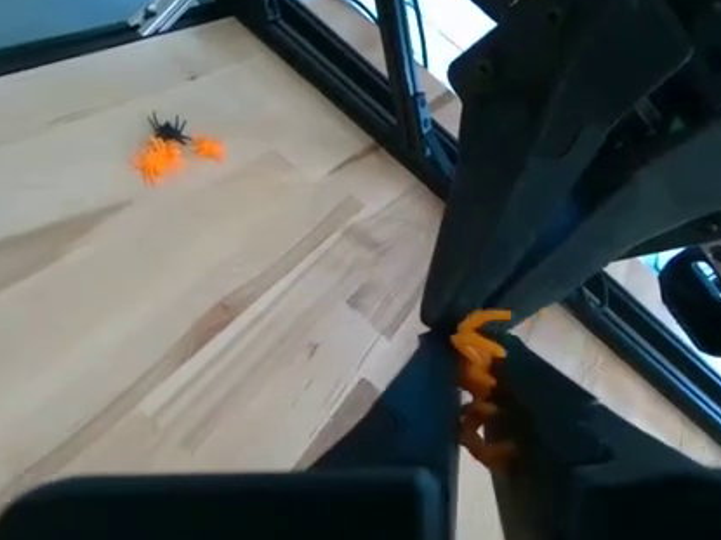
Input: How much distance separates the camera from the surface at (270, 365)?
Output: 36.8 cm.
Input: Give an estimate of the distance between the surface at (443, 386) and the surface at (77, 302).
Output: 30.9 cm.
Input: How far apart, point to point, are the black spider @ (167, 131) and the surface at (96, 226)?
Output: 10.5 cm.
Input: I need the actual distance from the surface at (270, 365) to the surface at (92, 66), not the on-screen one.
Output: 26.8 cm.
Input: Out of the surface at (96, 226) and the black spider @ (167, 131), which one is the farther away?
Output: The black spider @ (167, 131).
